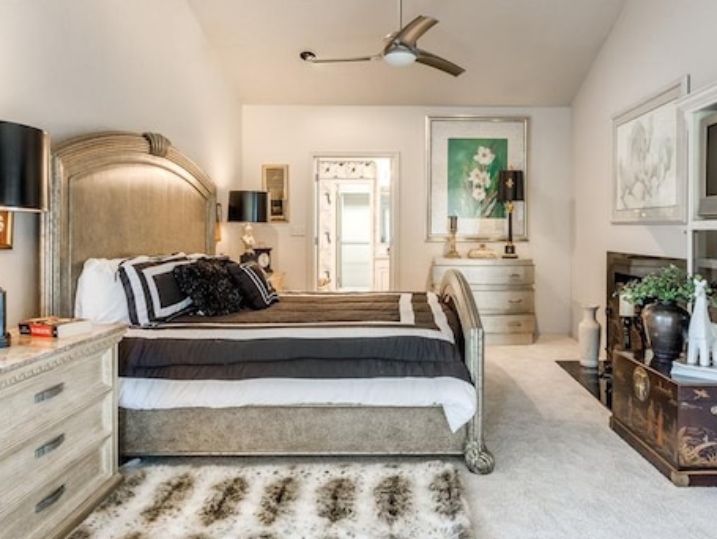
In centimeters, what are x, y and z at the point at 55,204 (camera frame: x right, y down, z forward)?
(-153, -33, 256)

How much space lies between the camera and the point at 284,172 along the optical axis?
585 cm

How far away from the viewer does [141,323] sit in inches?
108

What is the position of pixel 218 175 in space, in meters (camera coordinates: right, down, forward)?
(-1.38, -0.93, 4.97)

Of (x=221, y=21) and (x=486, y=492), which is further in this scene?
(x=221, y=21)

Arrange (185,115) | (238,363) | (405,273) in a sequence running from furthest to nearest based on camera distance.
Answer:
(405,273) > (185,115) > (238,363)

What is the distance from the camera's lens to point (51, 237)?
2.54 m

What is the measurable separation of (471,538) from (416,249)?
162 inches

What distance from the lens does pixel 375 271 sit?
290 inches

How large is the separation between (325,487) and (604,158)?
13.5ft

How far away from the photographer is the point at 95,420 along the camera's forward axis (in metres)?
2.23

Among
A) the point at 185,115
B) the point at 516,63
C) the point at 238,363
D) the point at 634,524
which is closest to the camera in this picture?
the point at 634,524

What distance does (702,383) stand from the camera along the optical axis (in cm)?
246

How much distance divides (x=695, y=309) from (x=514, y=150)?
11.6ft

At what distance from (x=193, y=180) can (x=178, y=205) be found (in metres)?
0.33

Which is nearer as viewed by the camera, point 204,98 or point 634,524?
point 634,524

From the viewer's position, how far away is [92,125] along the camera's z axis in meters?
2.92

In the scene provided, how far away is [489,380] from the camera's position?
405 centimetres

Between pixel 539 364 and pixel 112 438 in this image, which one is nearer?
pixel 112 438

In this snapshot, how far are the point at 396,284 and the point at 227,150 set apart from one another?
7.76 ft

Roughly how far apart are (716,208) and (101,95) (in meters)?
3.49

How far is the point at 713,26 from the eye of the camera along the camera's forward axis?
3.08 metres

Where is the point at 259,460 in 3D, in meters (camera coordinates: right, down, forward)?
(-0.50, 0.95, 2.63)
